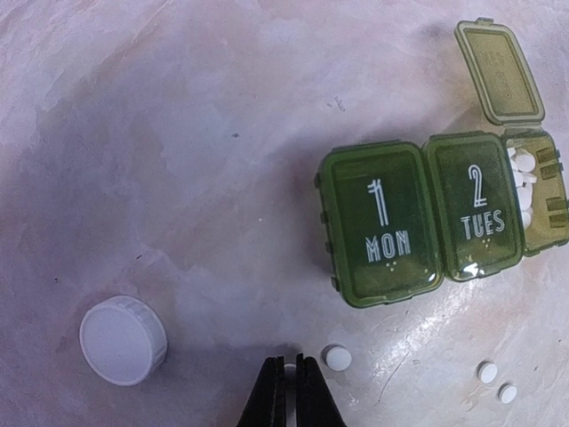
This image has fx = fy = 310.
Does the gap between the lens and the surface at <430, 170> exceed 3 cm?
yes
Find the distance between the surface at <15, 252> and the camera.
10.0 cm
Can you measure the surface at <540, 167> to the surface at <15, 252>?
21.2 cm
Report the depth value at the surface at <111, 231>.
10.1 cm
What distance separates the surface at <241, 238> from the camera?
10.0 cm
